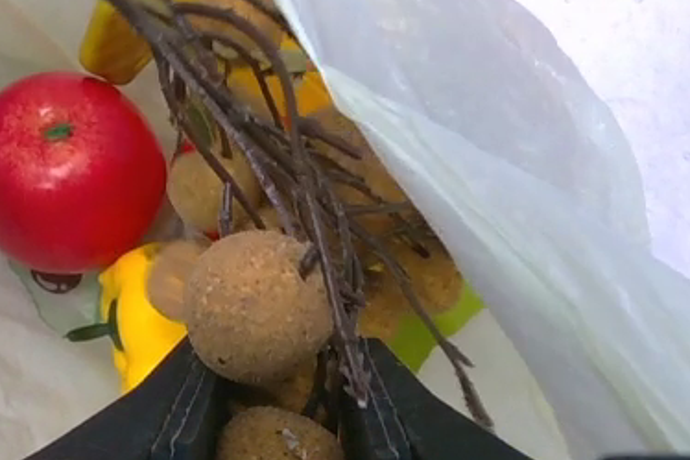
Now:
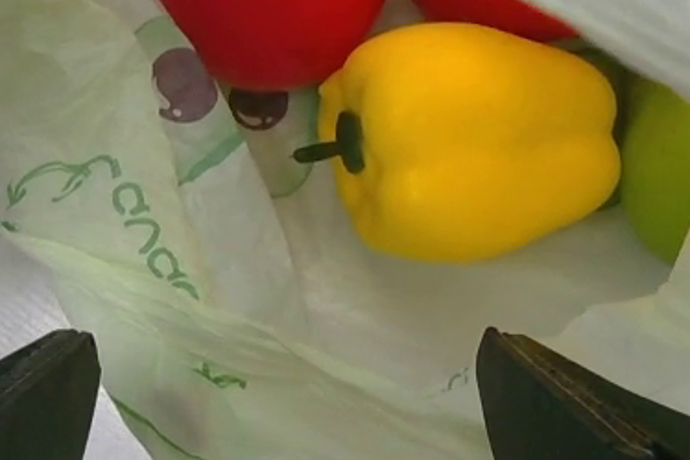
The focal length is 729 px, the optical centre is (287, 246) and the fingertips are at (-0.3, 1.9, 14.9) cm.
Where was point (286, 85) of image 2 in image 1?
[72, 270]
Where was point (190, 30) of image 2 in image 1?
out of view
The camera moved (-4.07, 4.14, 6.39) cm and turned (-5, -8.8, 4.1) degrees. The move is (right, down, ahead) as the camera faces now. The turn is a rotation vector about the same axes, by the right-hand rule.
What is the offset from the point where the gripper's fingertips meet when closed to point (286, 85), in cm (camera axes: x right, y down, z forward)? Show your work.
Same point in image 1: (72, 270)
Lens distortion: small
With the camera's turn undone = (72, 270) rotated by (5, 8.8, -4.1) degrees = (189, 217)
Parallax in y = 217 - 85 = 132 px
Pixels from centre = 217 - 246 = -29 px
Depth = (focal length * move down - pixels from centre * move ahead) / parallax = (729 * 4.14 - (-29) * 6.39) / 132 = (3018.06 - (-185.31)) / 132 = 3203.37 / 132 = 24.3 cm
Right of the camera = (x - centre x) * depth / focal length = (286 - 287) * 24.3 / 729 = 0.0 cm
Down from the camera = (y - centre y) * depth / focal length = (85 - 246) * 24.3 / 729 = -5.4 cm
From the fingertips = (right, down, depth) - fingertips = (0.0, -5.4, 24.3) - (-0.3, 1.9, 14.9) = (0.3, -7.3, 9.4) cm
Between the fingers? no
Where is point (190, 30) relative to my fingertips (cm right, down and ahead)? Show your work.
Same point in image 1: out of view, so can't triangulate
Estimated depth ≈ 22.5 cm
Right of the camera = (x - centre x) * depth / focal length = (190 - 287) * 22.5 / 729 = -3.0 cm
Down from the camera = (y - centre y) * depth / focal length = (30 - 246) * 22.5 / 729 = -6.7 cm
From the fingertips = (right, down, depth) - fingertips = (-3.0, -6.7, 22.5) - (-0.3, 1.9, 14.9) = (-2.7, -8.6, 7.6) cm
Between the fingers? no
